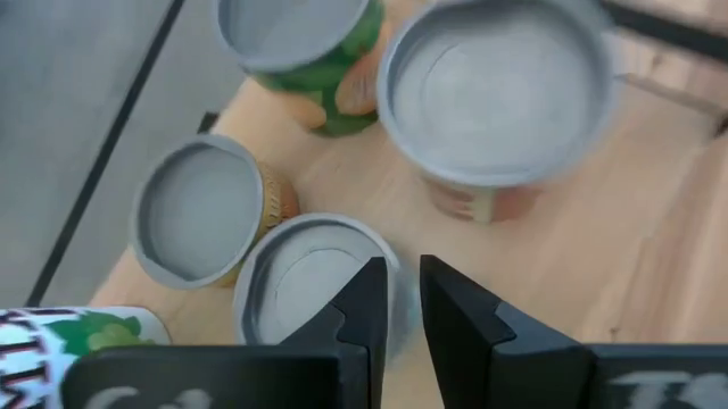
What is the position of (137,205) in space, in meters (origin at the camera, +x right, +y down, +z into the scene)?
(-0.096, -0.002, 0.152)

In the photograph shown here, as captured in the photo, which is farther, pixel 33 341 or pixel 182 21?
pixel 182 21

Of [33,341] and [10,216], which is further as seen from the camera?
[10,216]

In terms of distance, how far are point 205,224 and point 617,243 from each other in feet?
0.51

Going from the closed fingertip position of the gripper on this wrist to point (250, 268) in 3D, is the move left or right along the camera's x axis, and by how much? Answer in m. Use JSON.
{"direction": "left", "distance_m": 0.053}

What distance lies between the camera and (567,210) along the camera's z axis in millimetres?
139

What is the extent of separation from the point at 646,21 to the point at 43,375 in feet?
0.74

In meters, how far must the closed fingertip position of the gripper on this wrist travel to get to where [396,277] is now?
0.03

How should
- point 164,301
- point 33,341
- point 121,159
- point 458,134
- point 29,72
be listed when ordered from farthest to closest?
1. point 29,72
2. point 121,159
3. point 164,301
4. point 33,341
5. point 458,134

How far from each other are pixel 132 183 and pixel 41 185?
0.52 m

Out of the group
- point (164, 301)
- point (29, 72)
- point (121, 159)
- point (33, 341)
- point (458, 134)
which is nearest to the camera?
point (458, 134)

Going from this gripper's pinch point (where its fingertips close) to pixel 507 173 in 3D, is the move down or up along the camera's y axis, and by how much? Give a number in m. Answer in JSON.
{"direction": "up", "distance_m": 0.028}

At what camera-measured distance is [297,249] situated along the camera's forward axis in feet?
0.45

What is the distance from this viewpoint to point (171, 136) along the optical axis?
146.5 cm

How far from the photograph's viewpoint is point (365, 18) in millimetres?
117

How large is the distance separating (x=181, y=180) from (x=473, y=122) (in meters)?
0.12

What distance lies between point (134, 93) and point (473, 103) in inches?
73.28

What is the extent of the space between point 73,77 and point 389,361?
7.009ft

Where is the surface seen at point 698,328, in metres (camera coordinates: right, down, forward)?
(0.215, 0.078, 0.237)

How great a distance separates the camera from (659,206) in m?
0.13

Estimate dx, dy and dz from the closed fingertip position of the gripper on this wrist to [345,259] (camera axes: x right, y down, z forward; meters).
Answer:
(-0.018, -0.001, 0.023)

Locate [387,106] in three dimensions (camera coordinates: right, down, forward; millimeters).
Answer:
(6, -29, 105)

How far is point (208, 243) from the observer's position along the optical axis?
0.14m

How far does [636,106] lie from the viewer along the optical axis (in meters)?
0.14

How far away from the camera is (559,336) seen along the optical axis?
0.198 feet

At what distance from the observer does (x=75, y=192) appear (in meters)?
1.55

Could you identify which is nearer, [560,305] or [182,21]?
[560,305]
